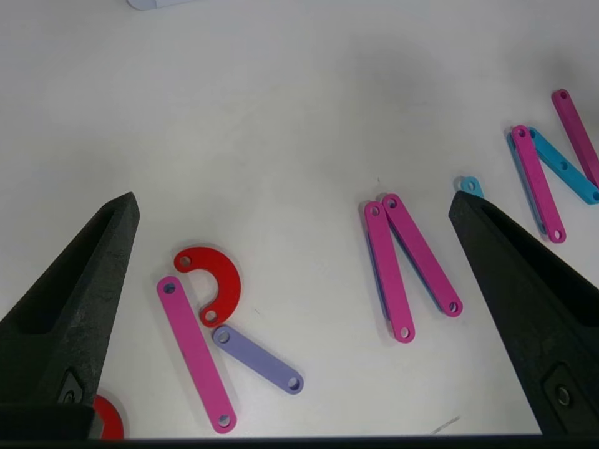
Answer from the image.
Where along the depth axis is the surface at [153, 365], counting from the camera? I need it in millimetres. Just the number.
312
Checking: how far is the surface at [104, 90] from the surface at [395, 84]? I need it in millimetres. Just the number.
289
how far between the surface at [9, 39] and the surface at [567, 22]
I need it in millimetres. Just the number.
619
how far away is the surface at [9, 39] from the camera in this shot
I need it in millimetres. Just the number.
329
